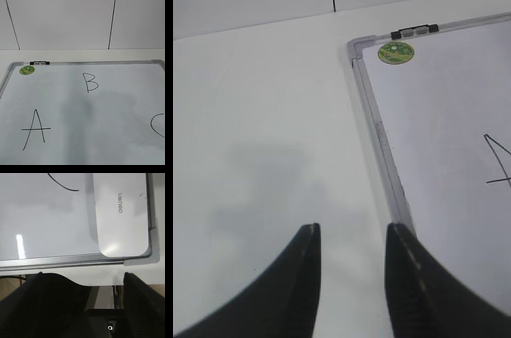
**Question:** How far do you reckon the board at x=459, y=141 is from pixel x=388, y=18? Tell me briefly.
**Answer:** Approximately 28.5 cm.

**Question:** Given pixel x=426, y=62 and the board at x=459, y=141, return the one farther from the camera. Answer in a sentence.
**Answer:** It would be pixel x=426, y=62.

**Question:** At what distance from the camera does pixel x=374, y=87 appear? Answer in a sentence.
**Answer:** I'd say 50.5 cm.

**Question:** Which one's further back, pixel x=388, y=18 or pixel x=502, y=212? Answer in a sentence.
**Answer:** Pixel x=388, y=18 is further.

**Question:** dist pixel x=500, y=95 to pixel x=259, y=260? Tell me briefly.
**Answer:** 37.5 cm

